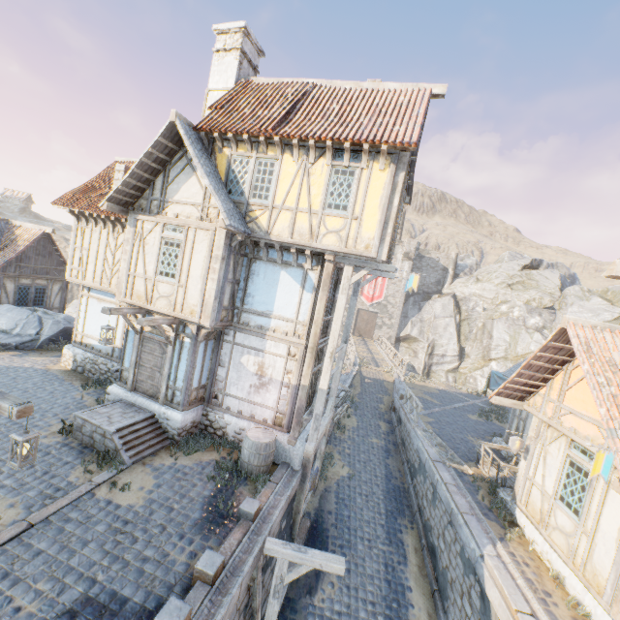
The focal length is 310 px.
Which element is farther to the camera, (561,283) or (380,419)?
(561,283)

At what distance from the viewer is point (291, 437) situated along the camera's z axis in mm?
9773

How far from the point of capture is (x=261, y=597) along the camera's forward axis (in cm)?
732

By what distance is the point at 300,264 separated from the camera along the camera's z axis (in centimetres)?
988

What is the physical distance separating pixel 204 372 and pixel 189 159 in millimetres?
7053

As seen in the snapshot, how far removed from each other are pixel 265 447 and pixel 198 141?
9490 mm

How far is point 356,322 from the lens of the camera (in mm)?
44188

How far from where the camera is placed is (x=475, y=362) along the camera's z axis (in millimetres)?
37656

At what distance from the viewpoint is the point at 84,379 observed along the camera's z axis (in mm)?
13273

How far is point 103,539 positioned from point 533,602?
9256 millimetres

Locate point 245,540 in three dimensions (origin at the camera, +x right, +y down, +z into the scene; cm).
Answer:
(-142, 507, 684)

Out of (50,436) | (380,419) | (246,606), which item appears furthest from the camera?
(380,419)

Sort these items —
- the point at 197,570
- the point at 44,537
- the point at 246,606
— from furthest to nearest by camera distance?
the point at 246,606 > the point at 44,537 > the point at 197,570

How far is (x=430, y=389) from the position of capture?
2331cm

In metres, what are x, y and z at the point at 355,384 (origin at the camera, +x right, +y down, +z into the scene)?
(3.32, 5.46, 22.83)

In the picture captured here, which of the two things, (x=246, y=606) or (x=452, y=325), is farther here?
(x=452, y=325)

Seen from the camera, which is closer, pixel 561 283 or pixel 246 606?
pixel 246 606

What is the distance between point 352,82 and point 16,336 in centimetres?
1897

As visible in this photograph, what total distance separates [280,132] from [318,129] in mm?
1113

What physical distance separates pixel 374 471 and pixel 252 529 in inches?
352

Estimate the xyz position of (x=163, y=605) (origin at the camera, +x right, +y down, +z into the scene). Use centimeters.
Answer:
(-251, 506, 530)

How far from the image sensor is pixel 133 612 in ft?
16.8

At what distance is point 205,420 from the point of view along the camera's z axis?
35.1 ft
